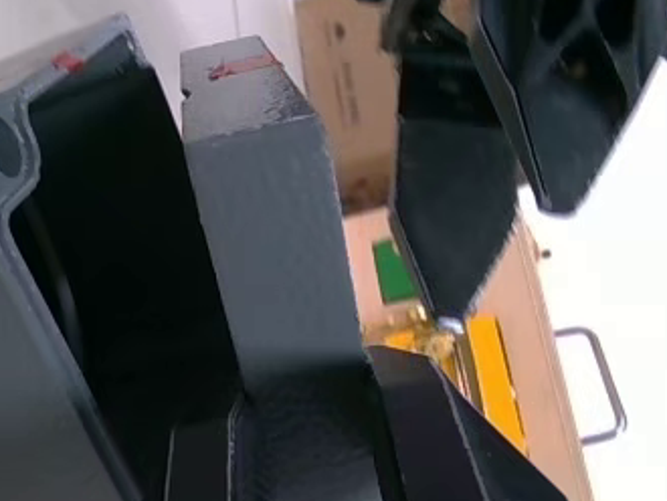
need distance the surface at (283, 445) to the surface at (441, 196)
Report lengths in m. 0.085 m
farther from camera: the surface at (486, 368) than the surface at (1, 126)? yes
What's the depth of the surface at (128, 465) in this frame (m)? 0.099 m
